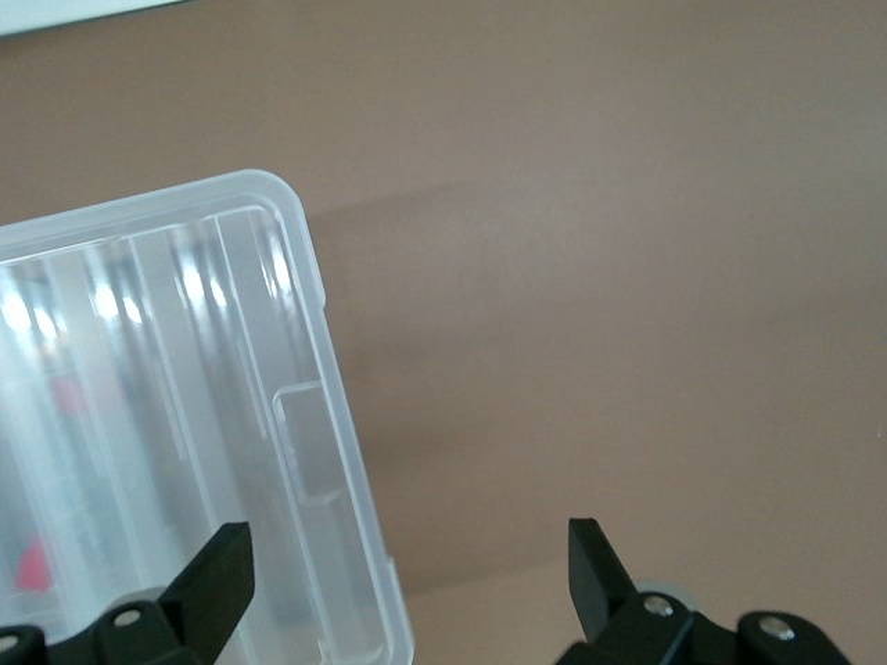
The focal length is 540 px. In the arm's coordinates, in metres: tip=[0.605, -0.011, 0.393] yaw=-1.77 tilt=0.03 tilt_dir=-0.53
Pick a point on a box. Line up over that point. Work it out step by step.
Box: pixel (244, 416)
Spot straight below the gripper: (429, 360)
Gap right in the picture: about -0.176 m
Gap up in the picture: about -0.045 m
Picture right, in the arm's axes = (cos(yaw), sin(yaw)) = (cos(-1.77), sin(-1.77)) = (-0.198, -0.980)
Picture up, in the arm's axes = (-sin(yaw), cos(yaw)) = (0.980, -0.198)
Move = gap right * picture right + gap up * picture up = -0.176 * (-0.198, -0.980) + (-0.045) * (0.980, -0.198) = (-0.009, 0.181) m
New position = tip + move = (0.605, -0.011) + (-0.009, 0.181) = (0.596, 0.170) m
Distance to move = sqrt((-0.009)^2 + 0.181^2) = 0.181 m
Already lined up (within 0.02 m)? 0.181 >= 0.02, so no
